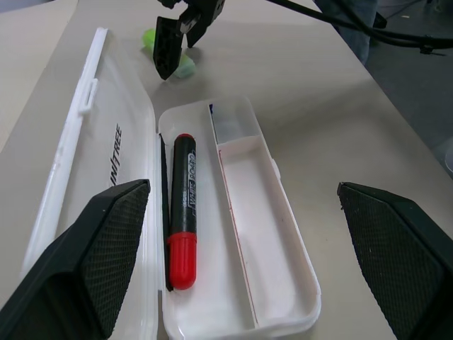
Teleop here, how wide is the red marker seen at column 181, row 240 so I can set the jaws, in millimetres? Around 14 millimetres across.
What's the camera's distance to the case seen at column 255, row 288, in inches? 5.6 inches from the camera.
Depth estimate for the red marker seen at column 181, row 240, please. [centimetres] The camera is 15.5 centimetres from the red marker seen at column 181, row 240.
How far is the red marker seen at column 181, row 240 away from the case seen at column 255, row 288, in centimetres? About 4.7 centimetres apart.
